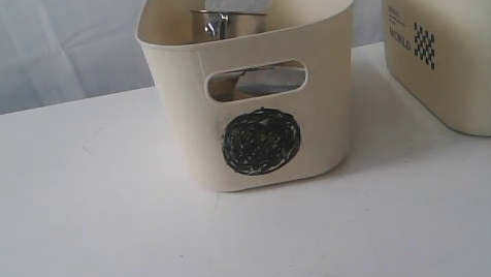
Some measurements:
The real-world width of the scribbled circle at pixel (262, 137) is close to 0.07 m.
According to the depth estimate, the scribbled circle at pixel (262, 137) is 0.45 m from the camera.
